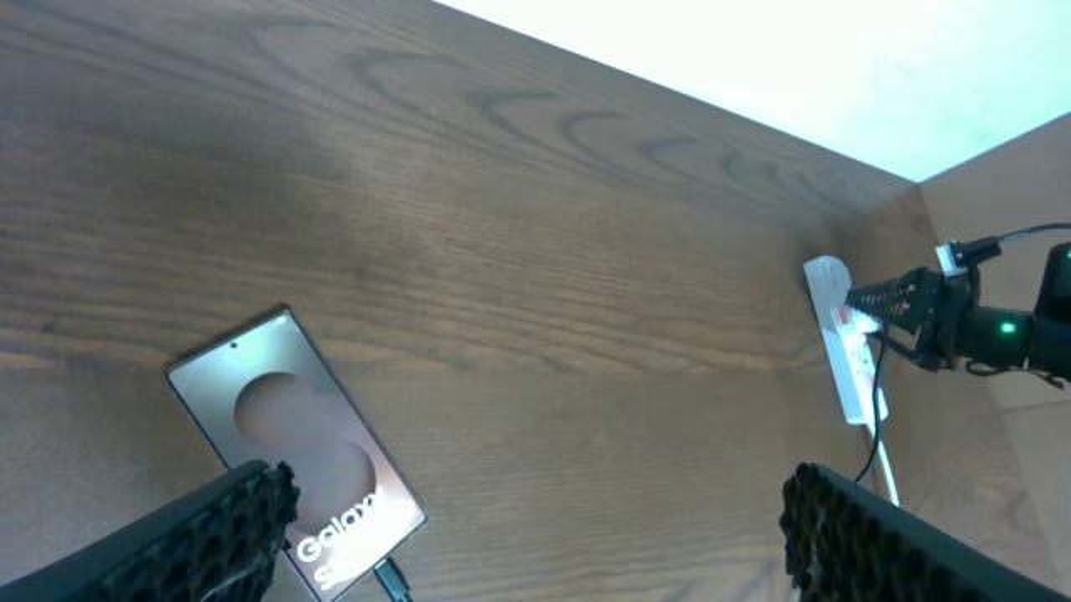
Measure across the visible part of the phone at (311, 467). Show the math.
Physical size ≈ 16.2 cm
Opposite edges: (223, 336), (375, 562)
Size in pixels = √((375 − 223)² + (562 − 336)²) = 272 px
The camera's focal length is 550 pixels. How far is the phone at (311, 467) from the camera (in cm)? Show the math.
Distance from the camera = focal length × physical size / size in pixels = 550 × 16.2 / 272 = 32.8 cm
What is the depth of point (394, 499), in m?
0.341
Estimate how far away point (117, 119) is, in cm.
33.5
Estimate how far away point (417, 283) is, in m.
0.408
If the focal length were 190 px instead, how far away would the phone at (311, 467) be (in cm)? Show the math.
Distance from the camera = focal length × physical size / size in pixels = 190 × 16.2 / 272 = 11.3 cm
